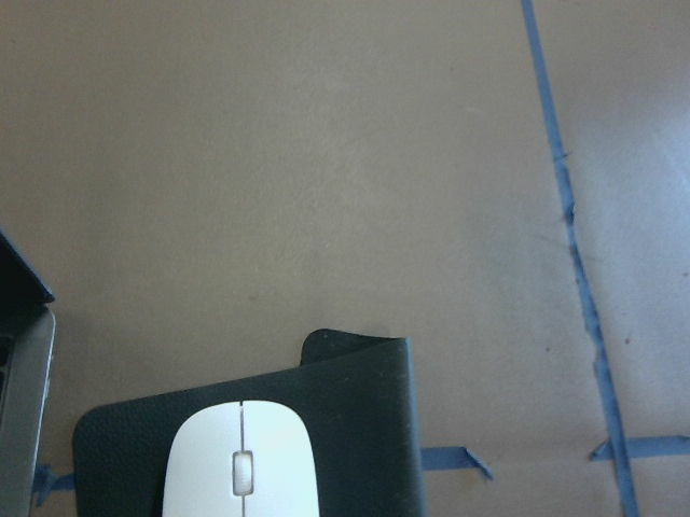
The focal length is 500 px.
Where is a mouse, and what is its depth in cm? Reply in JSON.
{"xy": [240, 460], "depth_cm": 19.3}
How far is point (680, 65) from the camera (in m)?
0.410
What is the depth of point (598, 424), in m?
0.267
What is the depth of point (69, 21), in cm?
27.3
